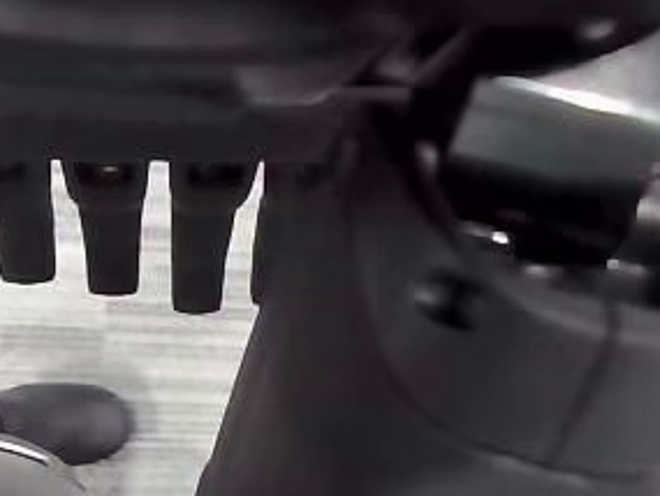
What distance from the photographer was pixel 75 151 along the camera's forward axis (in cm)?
7.5

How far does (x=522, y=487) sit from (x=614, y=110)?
3.1cm

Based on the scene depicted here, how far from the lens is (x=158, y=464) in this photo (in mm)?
609

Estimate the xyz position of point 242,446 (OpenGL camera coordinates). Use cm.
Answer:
(-1.0, -2.4, -8.1)

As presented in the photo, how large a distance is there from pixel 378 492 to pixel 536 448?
0.046 ft

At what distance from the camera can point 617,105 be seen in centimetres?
5.6

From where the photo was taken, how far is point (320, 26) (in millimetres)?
54

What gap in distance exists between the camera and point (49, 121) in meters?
0.066

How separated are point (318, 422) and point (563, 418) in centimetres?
2.2

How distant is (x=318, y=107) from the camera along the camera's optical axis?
67 mm

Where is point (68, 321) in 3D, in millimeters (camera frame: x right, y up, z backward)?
(-240, -67, -610)

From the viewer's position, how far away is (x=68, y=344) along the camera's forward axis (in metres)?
0.605

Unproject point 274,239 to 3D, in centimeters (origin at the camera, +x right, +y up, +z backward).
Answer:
(-0.7, 0.1, -8.9)

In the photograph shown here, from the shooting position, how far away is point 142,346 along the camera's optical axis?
0.626m

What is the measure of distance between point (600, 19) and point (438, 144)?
0.044 ft

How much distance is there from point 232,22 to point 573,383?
0.122ft

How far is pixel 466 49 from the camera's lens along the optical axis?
0.058 m
